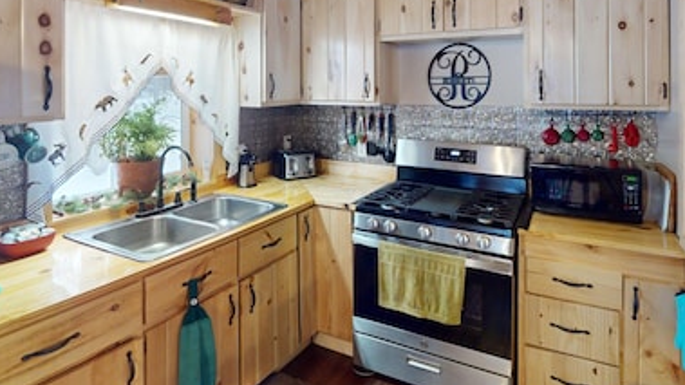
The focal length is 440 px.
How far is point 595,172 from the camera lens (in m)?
2.09

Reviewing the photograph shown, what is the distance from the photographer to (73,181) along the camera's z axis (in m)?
2.06

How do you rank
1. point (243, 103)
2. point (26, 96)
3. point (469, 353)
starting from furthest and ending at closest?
1. point (243, 103)
2. point (469, 353)
3. point (26, 96)

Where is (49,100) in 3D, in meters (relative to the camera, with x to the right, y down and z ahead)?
(-1.03, -0.33, 1.53)

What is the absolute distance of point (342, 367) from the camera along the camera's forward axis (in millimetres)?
2534

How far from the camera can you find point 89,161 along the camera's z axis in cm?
202

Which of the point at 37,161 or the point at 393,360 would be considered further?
the point at 393,360

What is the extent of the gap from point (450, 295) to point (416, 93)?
4.35 feet

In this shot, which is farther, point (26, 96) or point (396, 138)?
point (396, 138)

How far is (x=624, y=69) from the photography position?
2030 millimetres

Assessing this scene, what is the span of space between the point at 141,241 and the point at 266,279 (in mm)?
637

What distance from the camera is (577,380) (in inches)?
79.9

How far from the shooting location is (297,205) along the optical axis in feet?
8.03

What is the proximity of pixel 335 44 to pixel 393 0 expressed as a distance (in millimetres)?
450

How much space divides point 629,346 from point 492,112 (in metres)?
1.35

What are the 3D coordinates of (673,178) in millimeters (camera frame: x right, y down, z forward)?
(1458, -73, 1956)

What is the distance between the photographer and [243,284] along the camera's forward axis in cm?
210

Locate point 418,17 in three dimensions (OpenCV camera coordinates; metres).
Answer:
(0.44, -1.01, 2.46)

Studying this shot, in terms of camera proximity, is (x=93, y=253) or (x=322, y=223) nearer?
(x=93, y=253)

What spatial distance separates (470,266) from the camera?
2.09 metres

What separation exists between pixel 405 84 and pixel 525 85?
2.65 feet

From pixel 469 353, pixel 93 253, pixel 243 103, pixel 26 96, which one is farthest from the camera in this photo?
pixel 243 103

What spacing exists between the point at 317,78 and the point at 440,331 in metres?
1.68
